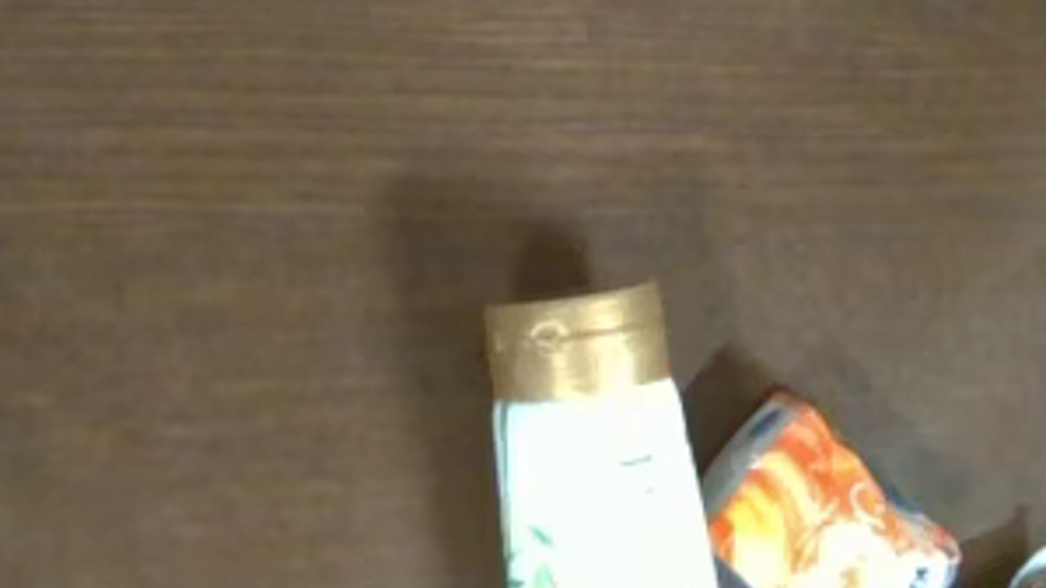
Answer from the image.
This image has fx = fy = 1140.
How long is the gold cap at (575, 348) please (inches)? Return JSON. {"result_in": 1.7}
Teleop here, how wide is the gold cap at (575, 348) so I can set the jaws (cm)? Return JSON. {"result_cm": 2.4}
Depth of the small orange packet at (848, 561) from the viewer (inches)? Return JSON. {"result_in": 12.8}
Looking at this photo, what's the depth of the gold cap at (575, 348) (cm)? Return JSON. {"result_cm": 28.8}
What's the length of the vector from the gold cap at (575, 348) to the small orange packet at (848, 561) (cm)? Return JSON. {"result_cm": 10.6}
